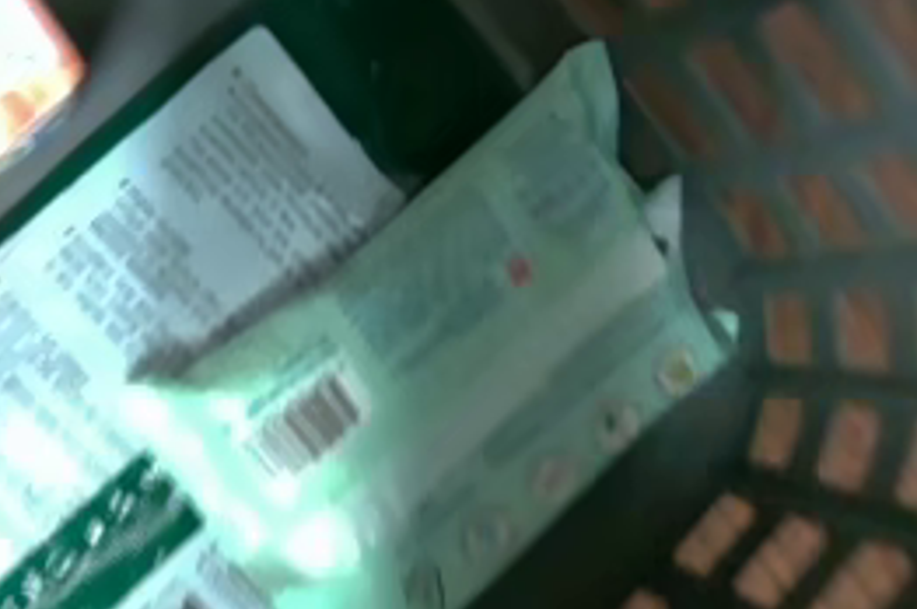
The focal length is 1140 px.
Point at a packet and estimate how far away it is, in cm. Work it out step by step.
Location: (383, 439)
Edges: (234, 555), (653, 239)
Apparent span = √((653 − 234)² + (555 − 239)²) = 525 px
True span ≈ 11.5 cm
Distance from the camera = focal length × true span / apparent span = 1140 × 11.5 / 525 = 25.0 cm
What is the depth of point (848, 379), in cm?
25.1
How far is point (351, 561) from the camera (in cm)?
23.8
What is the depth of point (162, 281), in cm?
23.8
